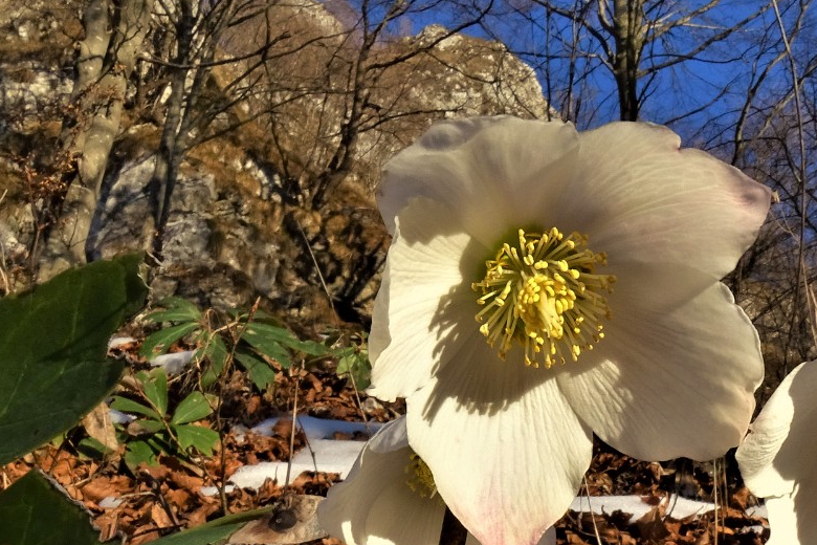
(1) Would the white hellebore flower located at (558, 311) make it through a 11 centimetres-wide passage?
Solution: yep
